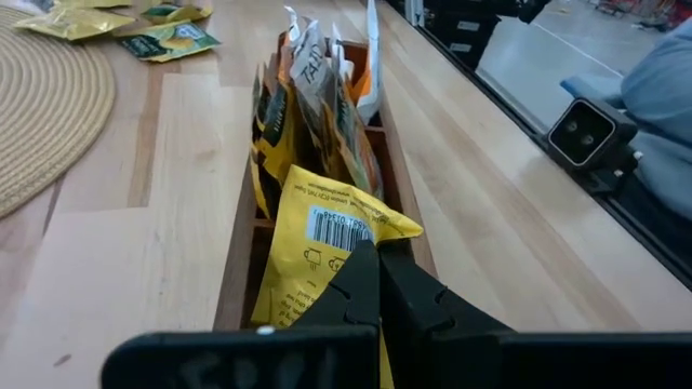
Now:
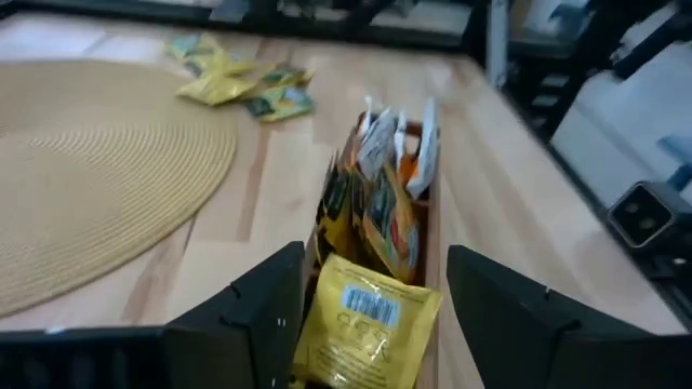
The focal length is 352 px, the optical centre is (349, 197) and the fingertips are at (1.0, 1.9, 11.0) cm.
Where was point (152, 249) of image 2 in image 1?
out of view
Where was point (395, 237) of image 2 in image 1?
[361, 158]
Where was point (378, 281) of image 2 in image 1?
[353, 197]
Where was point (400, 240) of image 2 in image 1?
[366, 164]
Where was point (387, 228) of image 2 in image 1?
[355, 144]
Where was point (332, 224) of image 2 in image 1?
[272, 150]
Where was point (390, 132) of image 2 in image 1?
[323, 48]
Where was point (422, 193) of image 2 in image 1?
[372, 118]
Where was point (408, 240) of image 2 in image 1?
[373, 168]
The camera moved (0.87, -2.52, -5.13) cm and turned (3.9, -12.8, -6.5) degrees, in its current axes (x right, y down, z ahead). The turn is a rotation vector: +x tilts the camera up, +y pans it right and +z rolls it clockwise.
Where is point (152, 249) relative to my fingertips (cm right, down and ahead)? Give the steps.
Same point in image 1: out of view, so can't triangulate
Depth by eye ≈ 24.8 cm
Right of the camera = (x − centre x) × depth / focal length = (152 − 349) × 24.8 / 352 = -13.9 cm
Down from the camera = (y − centre y) × depth / focal length = (249 − 197) × 24.8 / 352 = 3.7 cm
From the fingertips = (right, down, depth) − fingertips = (-13.9, 3.7, 24.8) − (1.0, 1.9, 11.0) = (-14.9, 1.8, 13.8) cm
Between the fingers? no
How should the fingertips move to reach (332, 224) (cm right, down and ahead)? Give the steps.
Same point in image 1: (272, 150)
Lens distortion: small
Corrected for the turn = (272, 150) rotated by (-3.9, 12.8, 6.5) degrees = (356, 171)
Parallax in y = 171 − 224 = -53 px
Pixels from centre = 171 − 197 = -26 px
Depth = (focal length × move down − pixels from centre × move ahead) / parallax = (352 × (-2.52) − (-26) × (-5.13)) / (-53) = (-887.04 − 133.38) / (-53) = -1020.42 / (-53) = 19.3 cm
Right of the camera = (x − centre x) × depth / focal length = (332 − 349) × 19.3 / 352 = -0.9 cm
Down from the camera = (y − centre y) × depth / focal length = (224 − 197) × 19.3 / 352 = 1.5 cm
From the fingertips = (right, down, depth) − fingertips = (-0.9, 1.5, 19.3) − (1.0, 1.9, 11.0) = (-1.9, -0.4, 8.3) cm
Between the fingers? no
